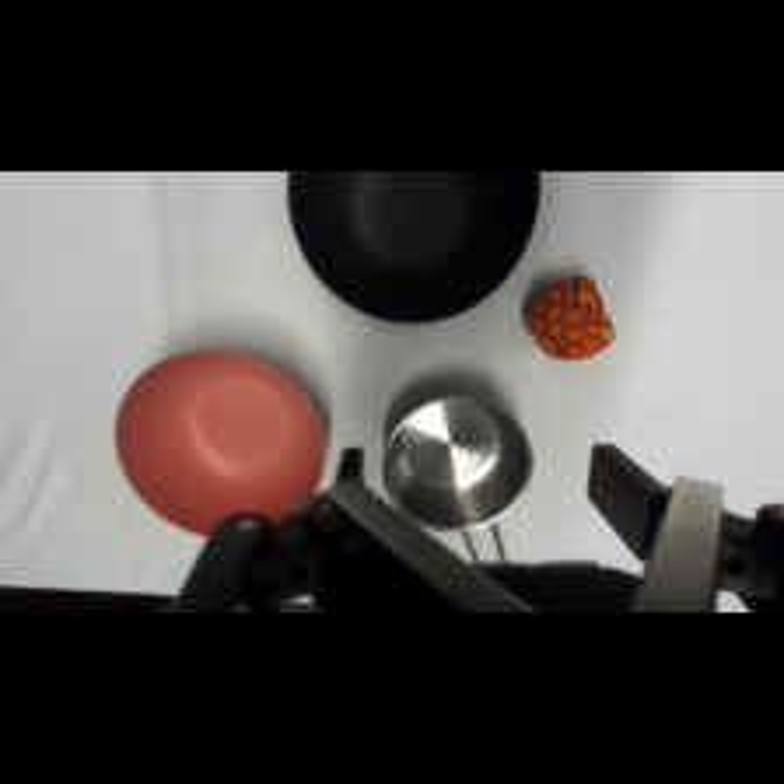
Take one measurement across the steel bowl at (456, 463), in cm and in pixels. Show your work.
Actual span ≈ 12.8 cm
Edges: (408, 417), (505, 513)
Apparent span = √((505 − 408)² + (513 − 417)²) = 136 px
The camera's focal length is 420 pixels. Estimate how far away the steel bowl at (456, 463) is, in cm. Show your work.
Depth = focal length × actual span ÷ apparent span = 420 × 12.8 ÷ 136 = 39.5 cm
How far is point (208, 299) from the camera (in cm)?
37.2
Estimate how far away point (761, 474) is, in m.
0.426
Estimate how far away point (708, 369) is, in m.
0.392
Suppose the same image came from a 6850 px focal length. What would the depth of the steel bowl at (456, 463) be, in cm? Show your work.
Depth = focal length × actual span ÷ apparent span = 6850 × 12.8 ÷ 136 = 644.7 cm
